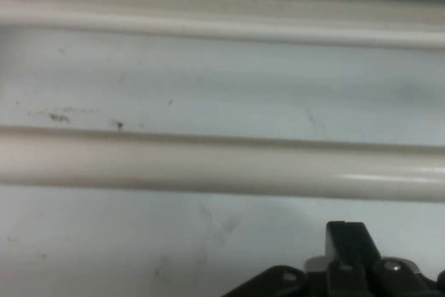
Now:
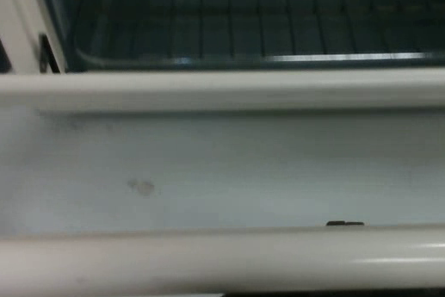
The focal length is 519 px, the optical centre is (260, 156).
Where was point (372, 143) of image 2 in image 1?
out of view
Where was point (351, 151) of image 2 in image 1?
out of view
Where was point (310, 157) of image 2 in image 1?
out of view
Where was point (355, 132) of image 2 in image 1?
out of view
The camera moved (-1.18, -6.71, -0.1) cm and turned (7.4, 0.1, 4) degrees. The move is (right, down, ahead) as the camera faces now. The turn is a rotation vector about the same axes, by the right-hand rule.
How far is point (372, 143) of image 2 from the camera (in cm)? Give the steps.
Match in image 1: out of view, so can't triangulate
Estimated depth ≈ 38.8 cm
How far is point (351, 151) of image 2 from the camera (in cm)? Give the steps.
Match in image 1: out of view, so can't triangulate
Estimated depth ≈ 38.3 cm
